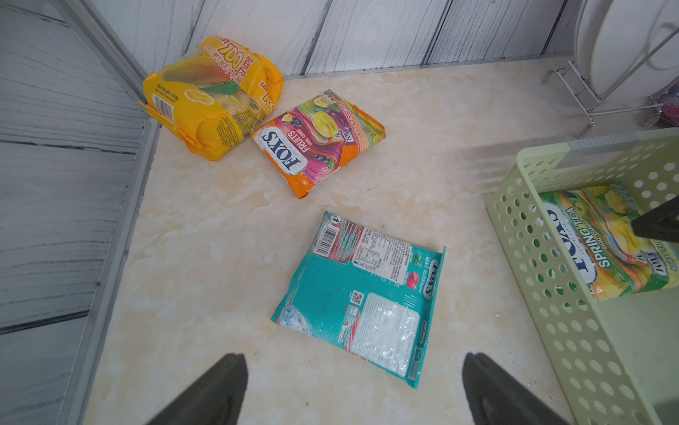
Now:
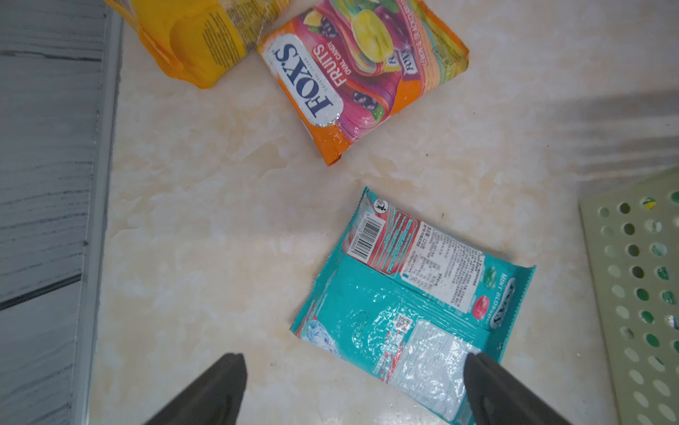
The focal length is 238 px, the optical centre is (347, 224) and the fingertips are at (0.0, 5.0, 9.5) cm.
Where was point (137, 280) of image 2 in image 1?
[146, 297]
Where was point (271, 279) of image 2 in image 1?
[256, 284]
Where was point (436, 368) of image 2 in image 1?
[386, 331]
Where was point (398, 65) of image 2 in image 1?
[342, 138]
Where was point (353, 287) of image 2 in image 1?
[318, 274]
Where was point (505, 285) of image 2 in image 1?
[429, 264]
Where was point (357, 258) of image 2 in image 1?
[320, 254]
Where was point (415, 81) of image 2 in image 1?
[353, 146]
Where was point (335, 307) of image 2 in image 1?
[305, 291]
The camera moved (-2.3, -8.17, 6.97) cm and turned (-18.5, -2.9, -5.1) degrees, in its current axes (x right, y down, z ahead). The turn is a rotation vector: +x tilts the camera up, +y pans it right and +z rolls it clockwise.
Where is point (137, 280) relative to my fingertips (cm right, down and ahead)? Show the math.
Match in image 1: (146, 297)
Lens distortion: small
With the camera's turn undone = (146, 297) rotated by (18.5, 2.9, 5.1) degrees = (170, 201)
Shift in y = 201 - 280 = -79 px
Pixels from centre = 201 - 224 = -23 px
Depth = (focal length * move down - pixels from centre * move ahead) / shift = (238 * (-8.17) - (-23) * 6.97) / (-79) = (-1944.46 - (-160.31)) / (-79) = -1784.15 / (-79) = 22.6 cm
Right of the camera ≈ -20.1 cm
Down from the camera ≈ 4.9 cm
From the fingertips = (right, down, depth) - fingertips = (-20.1, 4.9, 22.6) - (0.0, 5.0, 9.5) = (-20.1, -0.1, 13.1) cm
Between the fingers? no
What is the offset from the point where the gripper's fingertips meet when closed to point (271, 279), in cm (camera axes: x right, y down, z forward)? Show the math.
Match in image 1: (256, 284)
Lens distortion: small
With the camera's turn undone = (256, 284) rotated by (18.5, 2.9, 5.1) degrees = (270, 198)
Shift in y = 198 - 279 = -81 px
Pixels from centre = 198 - 224 = -26 px
Depth = (focal length * move down - pixels from centre * move ahead) / shift = (238 * (-8.17) - (-26) * 6.97) / (-81) = (-1944.46 - (-181.22)) / (-81) = -1763.24 / (-81) = 21.8 cm
Right of the camera ≈ -7.0 cm
Down from the camera ≈ 4.7 cm
From the fingertips = (right, down, depth) - fingertips = (-7.0, 4.7, 21.8) - (0.0, 5.0, 9.5) = (-7.0, -0.3, 12.3) cm
Between the fingers? no
